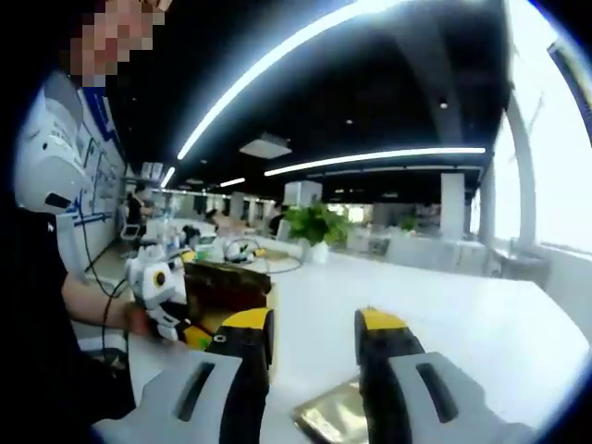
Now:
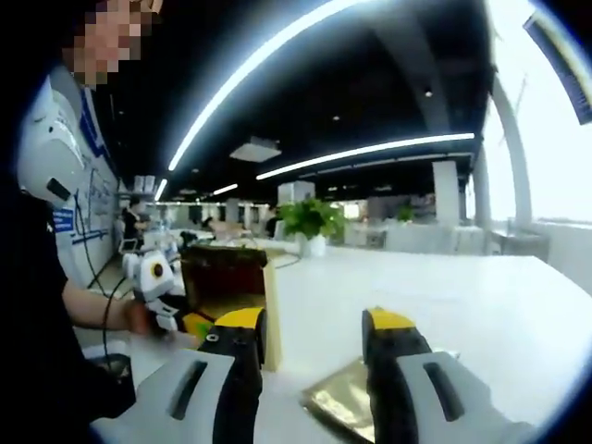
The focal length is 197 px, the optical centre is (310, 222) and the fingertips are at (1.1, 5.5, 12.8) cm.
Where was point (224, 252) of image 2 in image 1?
[229, 273]
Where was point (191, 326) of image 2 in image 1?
[191, 338]
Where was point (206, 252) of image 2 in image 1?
[211, 271]
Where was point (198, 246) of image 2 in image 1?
[203, 263]
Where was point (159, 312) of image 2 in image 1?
[160, 321]
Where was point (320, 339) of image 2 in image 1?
[315, 355]
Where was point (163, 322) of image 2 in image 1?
[164, 331]
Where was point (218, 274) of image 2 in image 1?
[222, 293]
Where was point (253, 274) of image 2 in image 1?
[256, 298]
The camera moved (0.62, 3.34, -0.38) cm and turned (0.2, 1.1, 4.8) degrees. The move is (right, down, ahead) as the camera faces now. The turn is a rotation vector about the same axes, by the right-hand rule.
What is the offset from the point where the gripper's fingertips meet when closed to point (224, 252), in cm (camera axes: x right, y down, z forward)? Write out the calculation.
Match in image 1: (229, 273)
Lens distortion: too large to triangulate
Depth ≈ 21.0 cm
Right of the camera ≈ -10.0 cm
Down from the camera ≈ 3.4 cm
Offset = (right, down, depth) - fingertips = (-10.0, 3.4, 21.0) - (1.1, 5.5, 12.8) = (-11.1, -2.1, 8.2) cm
Would the fingertips close on that exact spot? no
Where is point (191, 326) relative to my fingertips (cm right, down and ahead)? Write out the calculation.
Match in image 1: (191, 338)
Lens distortion: too large to triangulate
Depth ≈ 19.4 cm
Right of the camera ≈ -15.6 cm
Down from the camera ≈ 13.5 cm
Offset = (right, down, depth) - fingertips = (-15.6, 13.5, 19.4) - (1.1, 5.5, 12.8) = (-16.7, 8.0, 6.6) cm
Would the fingertips close on that exact spot? no
